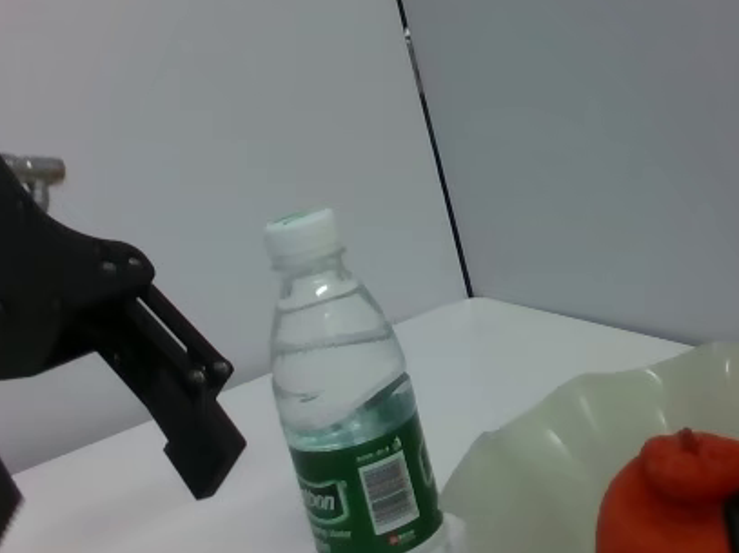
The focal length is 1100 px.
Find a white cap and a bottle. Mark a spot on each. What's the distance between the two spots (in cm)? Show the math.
White cap: at (300, 238), depth ≈ 46.6 cm
Bottle: at (345, 397), depth ≈ 46.8 cm
Offset across the image ≈ 7.1 cm
Depth offset = 46.8 − 46.6 = 0.2 cm
Total distance = √(offset across the image² + depth offset²) = √(7.1² + 0.2²) = 7.1 cm
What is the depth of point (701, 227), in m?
0.682
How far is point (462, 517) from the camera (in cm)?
45.0
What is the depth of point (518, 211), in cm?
85.9
